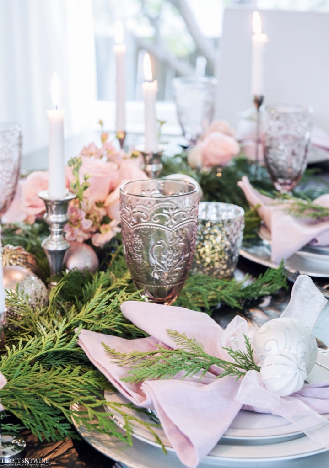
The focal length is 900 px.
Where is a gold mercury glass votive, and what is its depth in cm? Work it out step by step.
Location: (218, 238)
Endpoints: (213, 275), (223, 203)
Span in the image = sqrt((223 - 213)^2 + (275 - 203)^2) = 73 px
Physical span: about 9.7 cm
Distance from the camera = focal length * physical span / span in the image = 900 * 9.7 / 73 = 119.6 cm
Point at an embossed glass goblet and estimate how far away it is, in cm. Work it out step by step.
Location: (159, 235)
Endpoints: (158, 178), (160, 303)
Span in the image = sqrt((160 - 158)^2 + (303 - 178)^2) = 125 px
Physical span: about 13.9 cm
Distance from the camera = focal length * physical span / span in the image = 900 * 13.9 / 125 = 100.1 cm
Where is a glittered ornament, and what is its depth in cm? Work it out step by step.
Location: (24, 286)
Endpoints: (8, 266), (40, 306)
Span in the image = sqrt((40 - 8)^2 + (306 - 266)^2) = 51 px
Physical span: about 6.0 cm
Distance from the camera = focal length * physical span / span in the image = 900 * 6.0 / 51 = 105.9 cm
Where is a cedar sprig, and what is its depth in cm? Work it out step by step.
Location: (182, 361)
Endpoints: (114, 361), (253, 359)
Span in the image = sqrt((253 - 114)^2 + (361 - 359)^2) = 139 px
Physical span: about 13.9 cm
Distance from the camera = focal length * physical span / span in the image = 900 * 13.9 / 139 = 90.0 cm
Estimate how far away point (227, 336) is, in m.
0.921
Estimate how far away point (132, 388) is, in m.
0.883
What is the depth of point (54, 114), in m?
1.088
